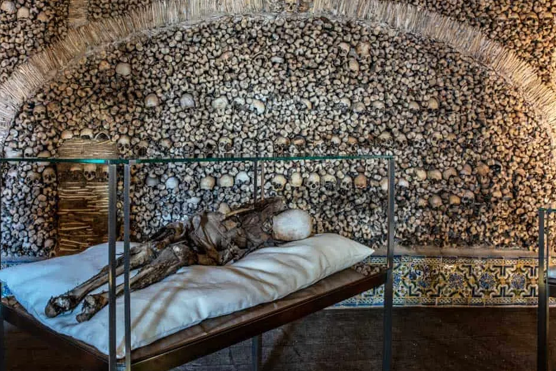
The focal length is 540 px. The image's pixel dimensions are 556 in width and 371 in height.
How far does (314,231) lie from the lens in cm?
422

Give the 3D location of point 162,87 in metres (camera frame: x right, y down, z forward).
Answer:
(-0.88, -0.74, 4.11)

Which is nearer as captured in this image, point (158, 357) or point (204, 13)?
point (158, 357)

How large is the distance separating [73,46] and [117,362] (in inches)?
125

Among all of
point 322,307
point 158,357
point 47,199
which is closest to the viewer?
point 158,357

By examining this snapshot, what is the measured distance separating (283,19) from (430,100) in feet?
4.35

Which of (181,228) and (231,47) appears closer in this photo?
(181,228)

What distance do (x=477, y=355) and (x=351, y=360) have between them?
2.58 feet

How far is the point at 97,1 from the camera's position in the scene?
4.04 meters

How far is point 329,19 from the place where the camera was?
4334 mm

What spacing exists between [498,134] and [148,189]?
9.26 ft

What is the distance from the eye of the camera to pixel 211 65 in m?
4.16

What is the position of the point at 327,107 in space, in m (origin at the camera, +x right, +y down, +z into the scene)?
(0.39, -0.62, 4.30)

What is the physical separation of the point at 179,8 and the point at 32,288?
2.92 meters

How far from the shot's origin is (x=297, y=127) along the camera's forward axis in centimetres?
424

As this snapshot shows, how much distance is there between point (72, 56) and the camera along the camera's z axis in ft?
13.1

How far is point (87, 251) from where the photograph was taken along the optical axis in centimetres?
212

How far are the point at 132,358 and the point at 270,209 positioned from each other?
1.17 metres

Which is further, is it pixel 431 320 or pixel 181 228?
pixel 431 320

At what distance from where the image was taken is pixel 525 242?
4471 mm

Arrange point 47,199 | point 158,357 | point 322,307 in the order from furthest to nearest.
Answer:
point 47,199 > point 322,307 > point 158,357

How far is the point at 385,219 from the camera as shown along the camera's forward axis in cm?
429

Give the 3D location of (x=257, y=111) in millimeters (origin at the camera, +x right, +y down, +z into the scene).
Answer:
(-162, -569, 4209)
